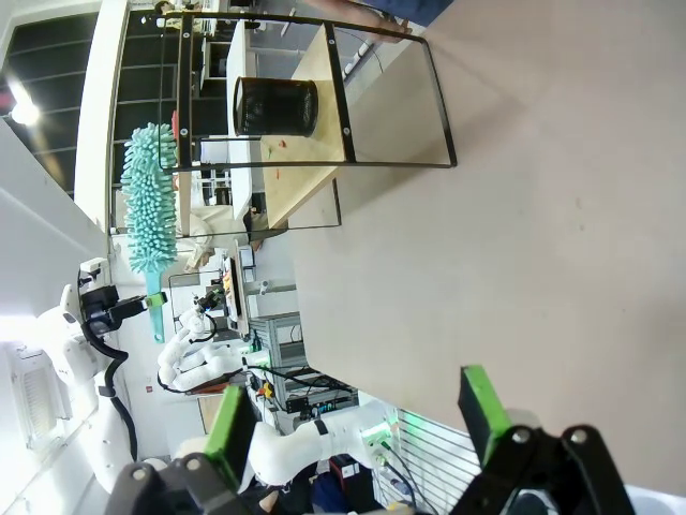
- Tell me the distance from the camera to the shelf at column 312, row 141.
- 0.51 m
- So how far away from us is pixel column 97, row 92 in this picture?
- 4.55 m
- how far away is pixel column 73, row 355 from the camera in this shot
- 0.63 m
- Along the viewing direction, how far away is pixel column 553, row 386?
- 0.37 m
